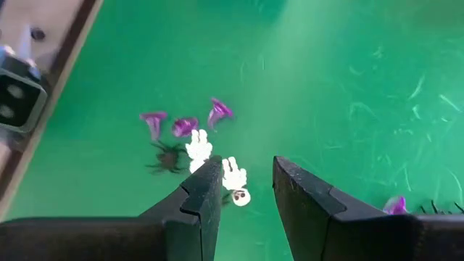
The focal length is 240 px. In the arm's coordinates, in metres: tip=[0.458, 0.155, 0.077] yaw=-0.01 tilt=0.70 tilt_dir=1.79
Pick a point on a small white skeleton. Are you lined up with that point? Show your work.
Small white skeleton: pixel (233, 178)
Spot straight below the gripper: (262, 183)
Offset right in the picture ≈ -0.021 m
Offset up in the picture ≈ 0.003 m
Picture right, in the arm's axes = (cos(yaw), sin(yaw)) = (cos(-0.01), sin(-0.01)) = (1.000, -0.010)
Picture up, in the arm's axes = (-sin(yaw), cos(yaw)) = (0.010, 1.000)
Move = offset right × picture right + offset up × picture up = -0.021 × (1.000, -0.010) + 0.003 × (0.010, 1.000) = (-0.021, 0.003) m
Target = tip + move = (0.458, 0.155) + (-0.021, 0.003) = (0.437, 0.158) m
Distance to move = √((-0.021)² + 0.003²) = 0.021 m
Lined up (within 0.02 m)? 0.021 ≥ 0.02, so no
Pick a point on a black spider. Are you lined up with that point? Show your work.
Black spider: pixel (168, 155)
Spot straight below the gripper: (262, 183)
Offset right in the picture ≈ -0.074 m
Offset up in the picture ≈ 0.022 m
Picture right, in the arm's axes = (cos(yaw), sin(yaw)) = (cos(-0.01), sin(-0.01)) = (1.000, -0.010)
Picture up, in the arm's axes = (-sin(yaw), cos(yaw)) = (0.010, 1.000)
Move = offset right × picture right + offset up × picture up = -0.074 × (1.000, -0.010) + 0.022 × (0.010, 1.000) = (-0.074, 0.023) m
Target = tip + move = (0.458, 0.155) + (-0.074, 0.023) = (0.384, 0.178) m
Distance to move = √((-0.074)² + 0.023²) = 0.077 m
Lined up (within 0.02 m)? 0.077 ≥ 0.02, so no
